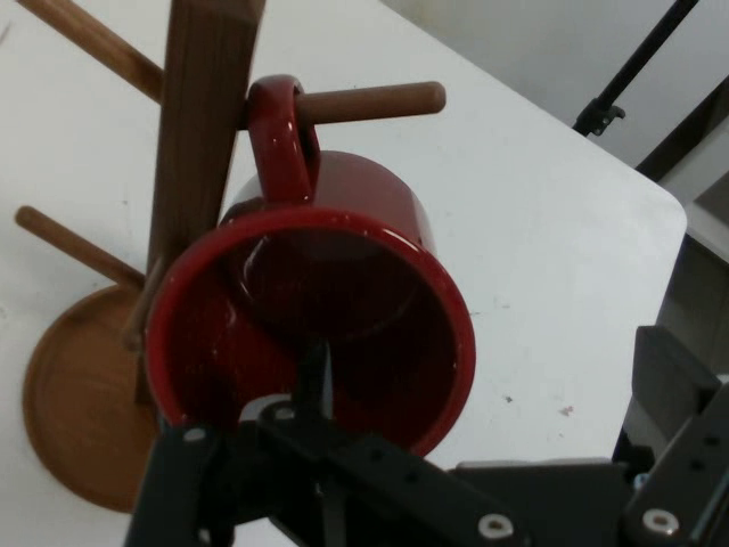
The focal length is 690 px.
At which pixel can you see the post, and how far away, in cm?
(210, 103), 20.1 cm

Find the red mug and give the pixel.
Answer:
(352, 188)

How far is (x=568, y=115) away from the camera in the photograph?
3.746 ft

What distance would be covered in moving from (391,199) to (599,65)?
0.94 m

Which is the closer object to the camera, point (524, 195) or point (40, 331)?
point (40, 331)

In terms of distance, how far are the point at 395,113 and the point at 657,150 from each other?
1.25m

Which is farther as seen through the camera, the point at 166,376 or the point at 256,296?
the point at 256,296

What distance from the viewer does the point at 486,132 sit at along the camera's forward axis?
64.4 cm

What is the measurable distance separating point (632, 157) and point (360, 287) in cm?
99.4

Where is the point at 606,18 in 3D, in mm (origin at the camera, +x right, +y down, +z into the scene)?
(342, -361, 988)

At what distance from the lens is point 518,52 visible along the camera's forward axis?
1.09 meters

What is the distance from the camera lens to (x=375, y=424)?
0.24 meters

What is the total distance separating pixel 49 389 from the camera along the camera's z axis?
0.40m

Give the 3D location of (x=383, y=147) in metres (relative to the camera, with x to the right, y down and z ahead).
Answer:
(0.016, -0.108, 0.596)

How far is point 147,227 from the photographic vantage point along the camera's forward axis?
479 mm

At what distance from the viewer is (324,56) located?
0.63 metres

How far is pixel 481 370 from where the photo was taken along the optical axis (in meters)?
0.50

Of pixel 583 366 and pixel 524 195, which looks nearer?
pixel 583 366

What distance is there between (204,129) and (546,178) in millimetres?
480
